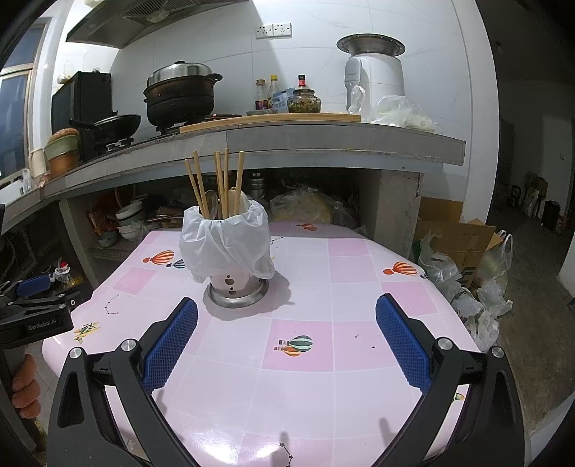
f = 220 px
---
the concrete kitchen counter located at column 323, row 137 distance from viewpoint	0.45 m
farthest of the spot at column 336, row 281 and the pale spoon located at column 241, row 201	The spot at column 336, row 281
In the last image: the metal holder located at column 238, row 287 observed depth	0.37 m
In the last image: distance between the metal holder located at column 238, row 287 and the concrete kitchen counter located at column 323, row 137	0.36 m
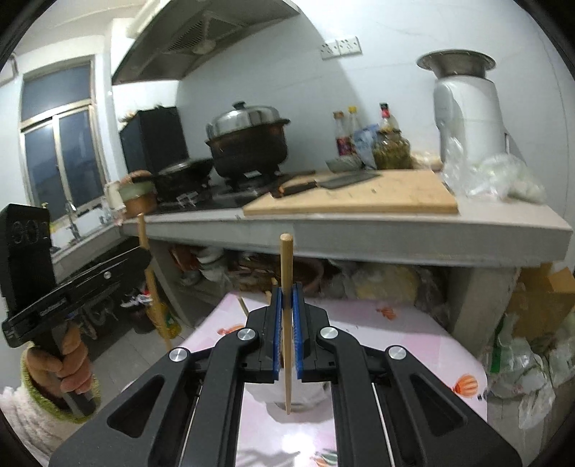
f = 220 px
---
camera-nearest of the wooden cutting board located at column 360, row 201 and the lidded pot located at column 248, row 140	The wooden cutting board
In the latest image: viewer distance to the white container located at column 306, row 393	0.28 m
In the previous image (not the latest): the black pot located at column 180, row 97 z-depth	0.58 m
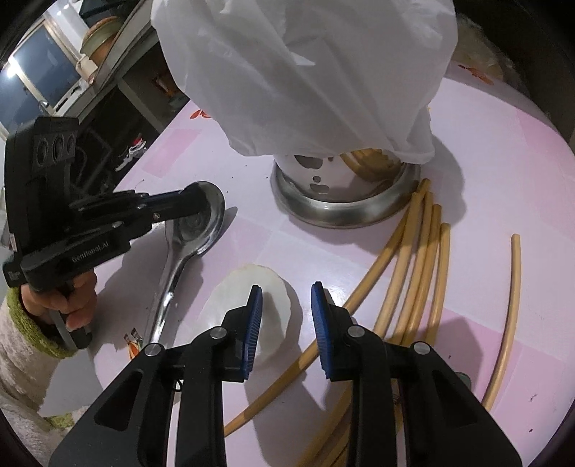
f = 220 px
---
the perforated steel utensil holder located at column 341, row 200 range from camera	0.13 m
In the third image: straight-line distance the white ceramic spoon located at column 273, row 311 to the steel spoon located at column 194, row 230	0.09 m
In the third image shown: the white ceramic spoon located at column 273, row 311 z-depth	0.12 m
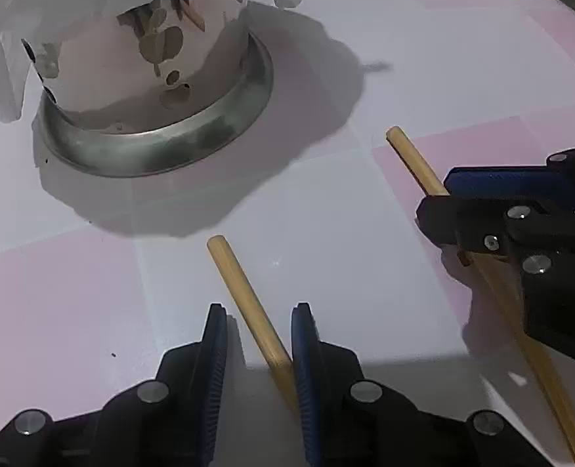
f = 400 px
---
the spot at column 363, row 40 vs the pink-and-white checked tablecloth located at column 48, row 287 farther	The spot at column 363, row 40
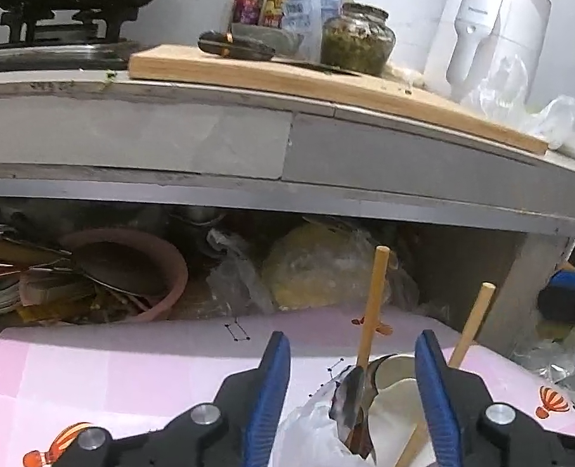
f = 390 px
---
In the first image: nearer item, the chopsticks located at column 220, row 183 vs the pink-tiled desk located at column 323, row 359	The pink-tiled desk
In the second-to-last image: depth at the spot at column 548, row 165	0.12 m
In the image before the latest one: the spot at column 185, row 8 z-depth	0.11 m
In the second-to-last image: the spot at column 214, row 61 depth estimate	0.14 m
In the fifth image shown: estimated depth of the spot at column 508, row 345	0.60 m
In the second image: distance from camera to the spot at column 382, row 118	0.70 m
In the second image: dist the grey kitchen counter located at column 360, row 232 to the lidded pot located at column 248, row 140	0.45 m
